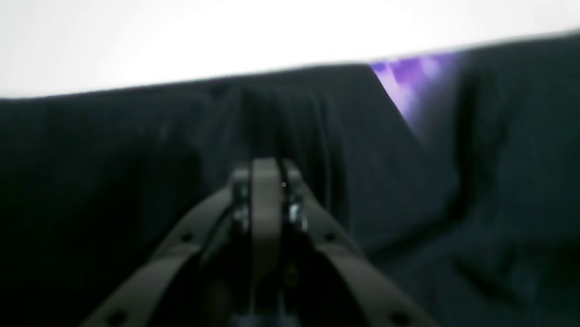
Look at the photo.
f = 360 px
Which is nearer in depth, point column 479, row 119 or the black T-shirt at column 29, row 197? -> Of point column 479, row 119 and the black T-shirt at column 29, row 197, the shallower in depth is the black T-shirt at column 29, row 197.
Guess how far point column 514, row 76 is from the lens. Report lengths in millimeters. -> From where the picture was taken, point column 514, row 76 is about 221 mm away.
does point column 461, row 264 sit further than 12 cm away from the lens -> Yep
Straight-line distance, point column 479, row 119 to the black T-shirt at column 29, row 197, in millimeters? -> The black T-shirt at column 29, row 197 lies at a distance from point column 479, row 119 of about 213 mm.
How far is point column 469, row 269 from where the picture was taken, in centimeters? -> Along the camera's viewing axis, point column 469, row 269 is 18.6 cm out.
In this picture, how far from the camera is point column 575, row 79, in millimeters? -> The camera sees point column 575, row 79 at a depth of 241 mm.
